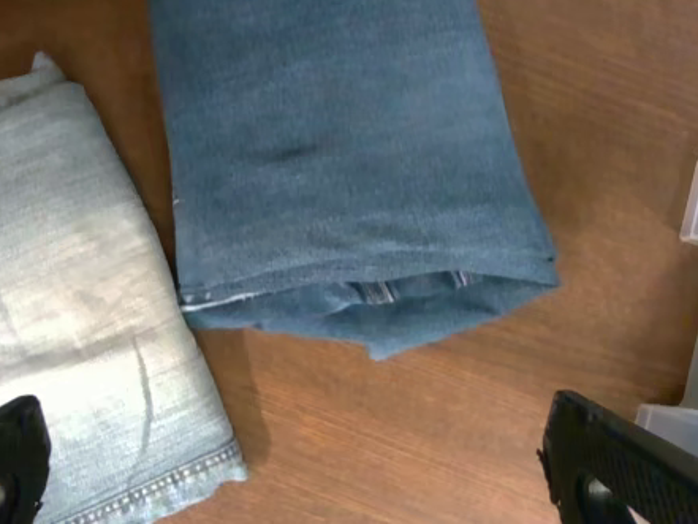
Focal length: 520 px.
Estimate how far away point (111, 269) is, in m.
0.275
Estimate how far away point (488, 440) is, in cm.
29.7
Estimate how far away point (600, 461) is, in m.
0.078
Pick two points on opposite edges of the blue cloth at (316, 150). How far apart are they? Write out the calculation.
Real size ≈ 18.1 cm
Opposite edges: (171, 166), (508, 130)
Apparent size = sqrt((508 - 171)^2 + (166 - 130)^2) = 339 px
